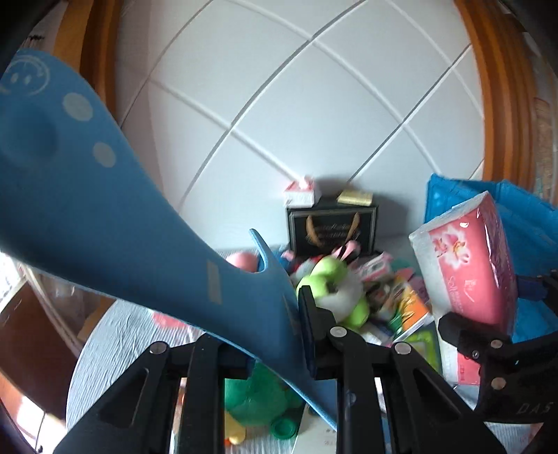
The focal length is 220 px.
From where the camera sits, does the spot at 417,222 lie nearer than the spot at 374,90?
No

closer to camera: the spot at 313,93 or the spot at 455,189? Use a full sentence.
Between the spot at 455,189 and the spot at 313,93, the nearer to the camera turns out to be the spot at 455,189.

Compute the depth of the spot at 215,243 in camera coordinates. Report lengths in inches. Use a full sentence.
From the viewpoint of this photo, the spot at 215,243 is 31.3 in away.

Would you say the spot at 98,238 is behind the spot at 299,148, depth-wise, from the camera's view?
No

